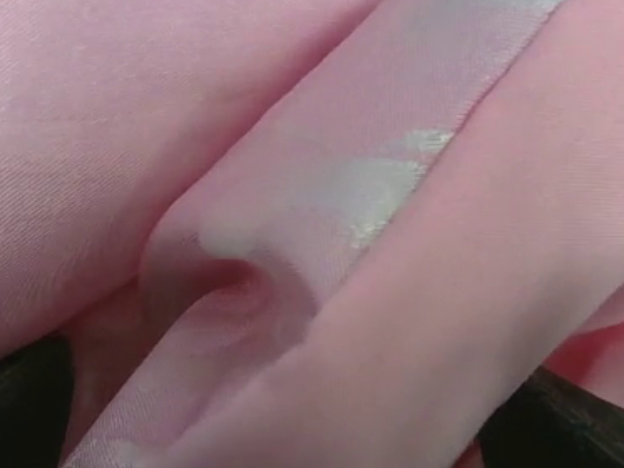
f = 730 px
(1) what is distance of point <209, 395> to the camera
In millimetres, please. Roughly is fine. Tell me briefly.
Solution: The camera is 92 millimetres from point <209, 395>.
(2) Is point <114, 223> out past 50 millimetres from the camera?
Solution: Yes
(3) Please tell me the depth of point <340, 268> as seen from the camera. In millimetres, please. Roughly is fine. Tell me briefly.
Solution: Somewhere near 89 millimetres.
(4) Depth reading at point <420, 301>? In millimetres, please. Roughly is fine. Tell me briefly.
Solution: Somewhere near 93 millimetres.
